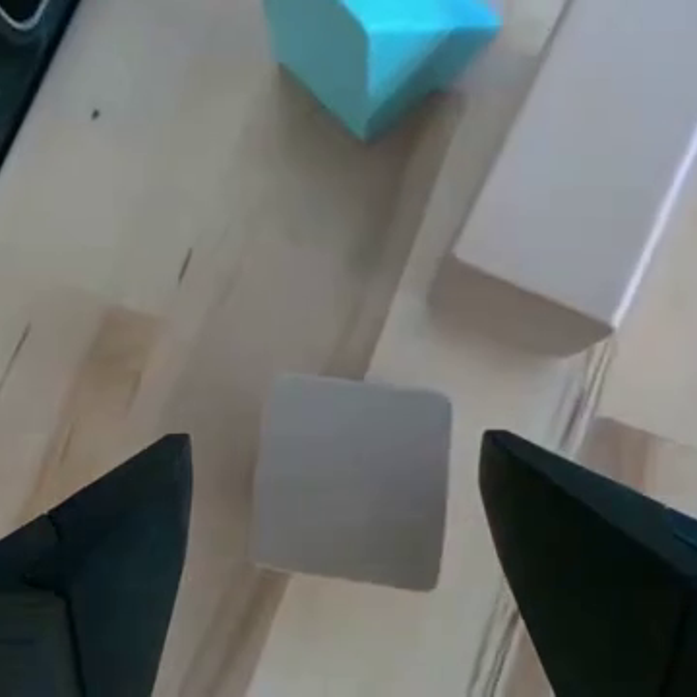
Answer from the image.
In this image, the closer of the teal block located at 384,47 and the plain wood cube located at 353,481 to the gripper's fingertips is the plain wood cube.
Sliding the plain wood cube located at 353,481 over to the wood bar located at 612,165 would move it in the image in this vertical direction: up.
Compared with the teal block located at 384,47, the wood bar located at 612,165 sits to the right in the photo.
